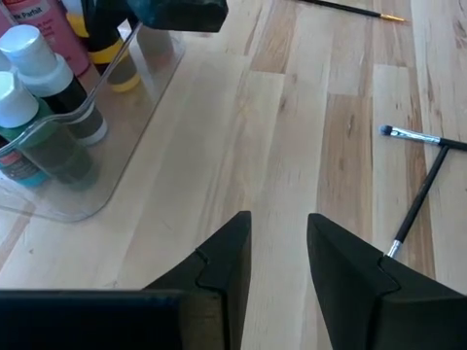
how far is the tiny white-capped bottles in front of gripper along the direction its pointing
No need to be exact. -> 9 centimetres.
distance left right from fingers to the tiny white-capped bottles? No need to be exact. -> Probably 15 centimetres left.
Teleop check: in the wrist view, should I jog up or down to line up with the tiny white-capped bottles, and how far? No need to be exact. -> Estimate: 3 centimetres up.
